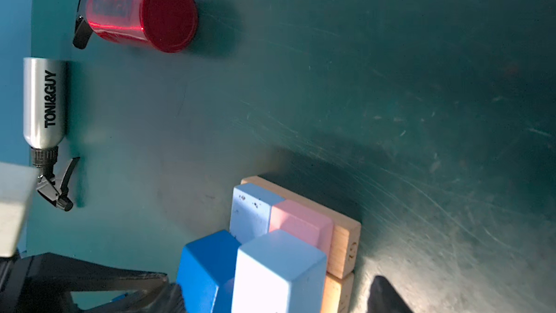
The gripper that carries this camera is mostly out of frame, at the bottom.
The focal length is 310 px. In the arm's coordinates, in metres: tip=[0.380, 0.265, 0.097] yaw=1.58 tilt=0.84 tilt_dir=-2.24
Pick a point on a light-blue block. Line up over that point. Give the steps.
Light-blue block: at (281, 266)
Where the gripper would land: (373, 226)
Offset right in the image ≈ -0.017 m
Offset up in the image ≈ -0.007 m
Image right, in the arm's axes = (cos(yaw), sin(yaw)) = (cos(1.58), sin(1.58)) = (-0.009, 1.000)
Image up, in the arm's axes = (-sin(yaw), cos(yaw)) = (-1.000, -0.009)
Move = offset right × image right + offset up × image up = -0.017 × (-0.009, 1.000) + (-0.007) × (-1.000, -0.009) = (0.007, -0.017) m
New position = tip + move = (0.380, 0.265) + (0.007, -0.017) = (0.387, 0.248) m
Length of the move = √(0.007² + (-0.017)²) = 0.018 m
Lined up before moving (within 0.02 m)? 0.018 < 0.02, so yes
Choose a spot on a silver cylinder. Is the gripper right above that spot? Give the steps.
Silver cylinder: at (44, 72)
Where the gripper would land: (373, 226)
Offset right in the image ≈ -0.416 m
Offset up in the image ≈ 0.112 m
Image right, in the arm's axes = (cos(yaw), sin(yaw)) = (cos(1.58), sin(1.58)) = (-0.009, 1.000)
Image up, in the arm's axes = (-sin(yaw), cos(yaw)) = (-1.000, -0.009)
Move = offset right × image right + offset up × image up = -0.416 × (-0.009, 1.000) + 0.112 × (-1.000, -0.009) = (-0.108, -0.417) m
New position = tip + move = (0.380, 0.265) + (-0.108, -0.417) = (0.272, -0.152) m
Length of the move = √((-0.108)² + (-0.417)²) = 0.431 m
Lined up (within 0.02 m)? 0.431 ≥ 0.02, so no
